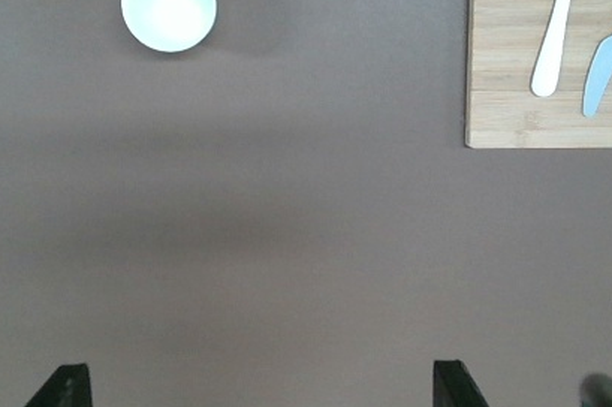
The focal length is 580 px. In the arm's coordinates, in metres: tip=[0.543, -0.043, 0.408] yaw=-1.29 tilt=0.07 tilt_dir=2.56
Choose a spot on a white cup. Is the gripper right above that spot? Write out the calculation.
White cup: pixel (168, 0)
Going straight down, the gripper lands at: (307, 152)
Offset right in the picture ≈ -0.118 m
Offset up in the picture ≈ 0.142 m
Picture right, in the arm's axes = (cos(yaw), sin(yaw)) = (cos(-1.29), sin(-1.29)) = (0.277, -0.961)
Picture up, in the arm's axes = (-sin(yaw), cos(yaw)) = (0.961, 0.277)
Move = offset right × picture right + offset up × picture up = -0.118 × (0.277, -0.961) + 0.142 × (0.961, 0.277) = (0.104, 0.153) m
Goal = tip + move = (0.543, -0.043) + (0.104, 0.153) = (0.647, 0.110) m
Distance to move = √(0.104² + 0.153²) = 0.185 m
Lined up (within 0.02 m)? 0.185 ≥ 0.02, so no
